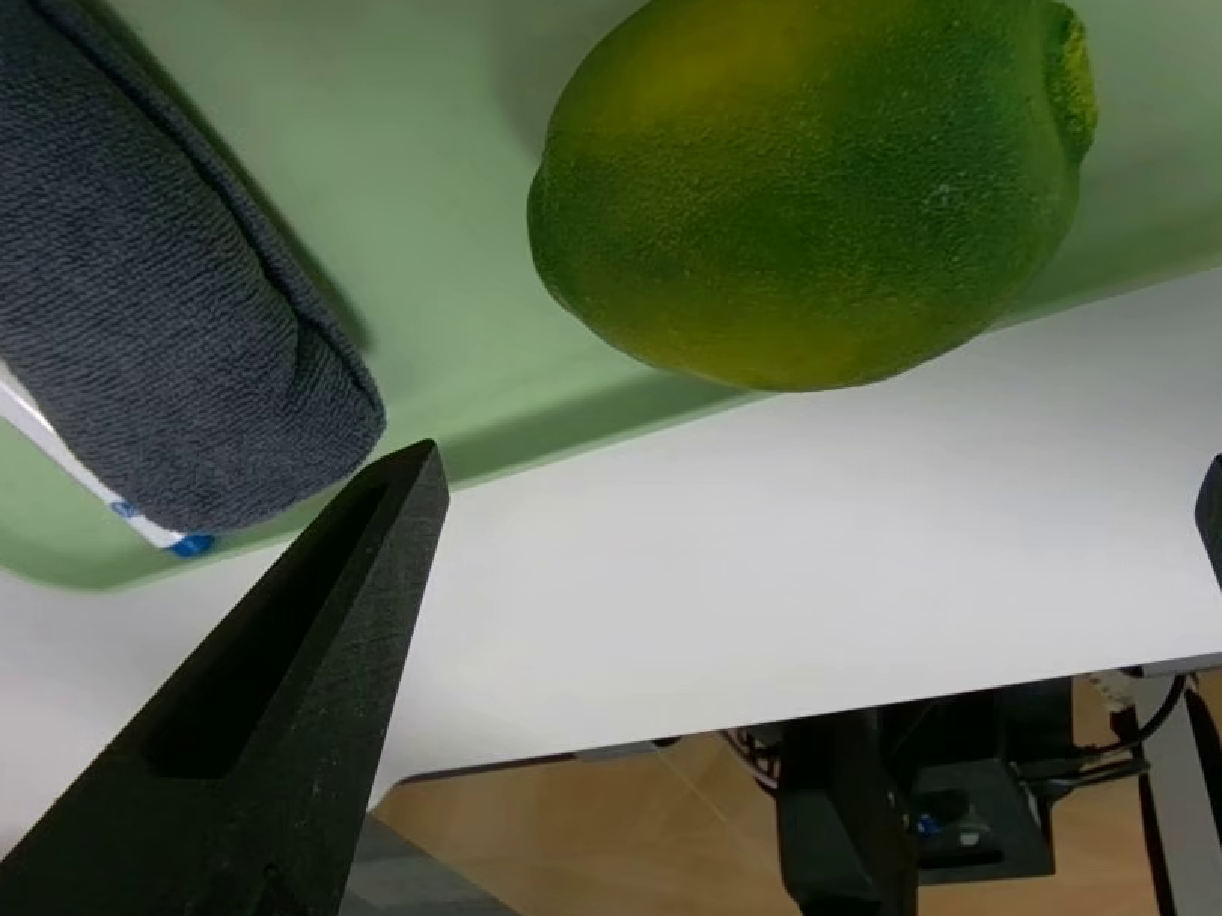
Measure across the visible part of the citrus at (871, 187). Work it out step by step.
True size ~ 7.9 cm
Opposite edges: (531, 187), (1079, 187)
Size in pixels = 1079 - 531 = 548 px
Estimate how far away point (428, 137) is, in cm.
18.6
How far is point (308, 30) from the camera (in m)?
0.173
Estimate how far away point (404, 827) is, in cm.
234.4
